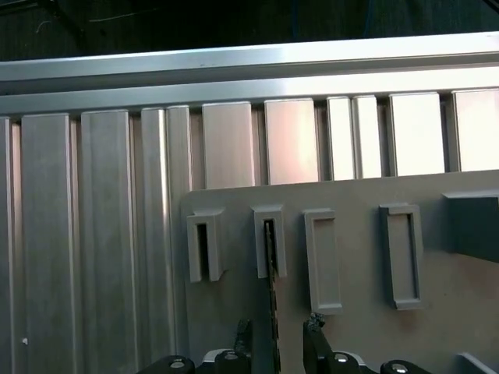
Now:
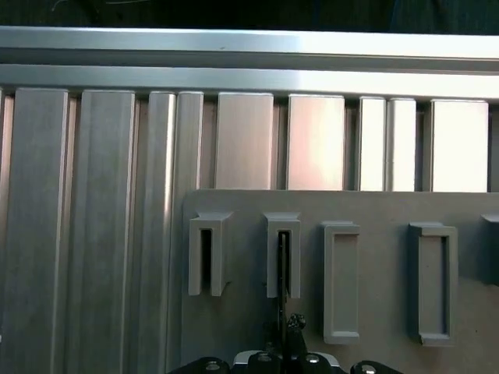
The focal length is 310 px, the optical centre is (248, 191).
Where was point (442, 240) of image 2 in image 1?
[408, 217]
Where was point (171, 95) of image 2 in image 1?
[160, 110]
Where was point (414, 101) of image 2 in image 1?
[374, 97]
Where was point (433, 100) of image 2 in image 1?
[391, 95]
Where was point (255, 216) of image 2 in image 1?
[244, 210]
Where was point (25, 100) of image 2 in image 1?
[30, 126]
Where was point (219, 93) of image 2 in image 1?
[203, 105]
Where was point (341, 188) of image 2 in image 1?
[317, 180]
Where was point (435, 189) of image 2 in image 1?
[399, 174]
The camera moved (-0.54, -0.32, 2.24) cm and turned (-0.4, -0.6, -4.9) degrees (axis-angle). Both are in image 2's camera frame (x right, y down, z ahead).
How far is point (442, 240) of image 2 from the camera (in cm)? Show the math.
Match in image 1: (408, 217)
Lens distortion: small
Corrected for the turn = (408, 217) rotated by (0.4, 0.6, 4.9) degrees = (409, 229)
Disparity in x = 409 - 442 = -33 px
Pixels from centre = 409 - 248 = 161 px
Depth = (focal length * move right - pixels from centre * move ahead) / disparity = (310 * (-0.54) - 161 * 2.24) / (-33) = (-167.4 - 360.64) / (-33) = -528.04 / (-33) = 16.0 cm
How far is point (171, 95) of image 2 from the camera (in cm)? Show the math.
Match in image 1: (160, 110)
Lens distortion: small
Corrected for the turn = (160, 110) rotated by (0.4, 0.6, 4.9) degrees = (171, 101)
Disparity in y = 101 - 95 = 6 px, too small to triangulate
Depth: about 17.1 cm
